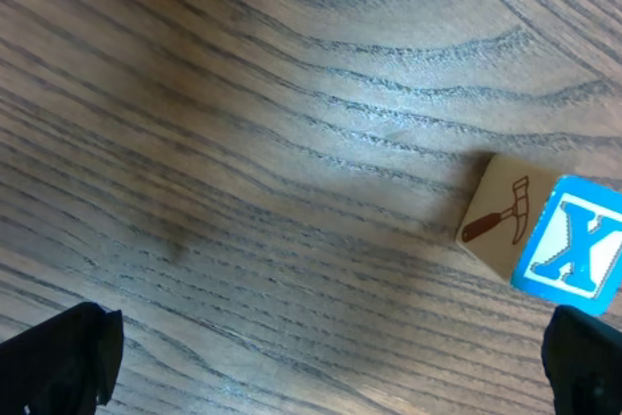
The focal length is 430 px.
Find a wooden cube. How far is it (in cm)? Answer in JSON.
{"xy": [552, 229], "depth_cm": 10.5}
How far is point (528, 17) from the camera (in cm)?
12.5
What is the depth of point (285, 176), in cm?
12.5
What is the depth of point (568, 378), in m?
0.082
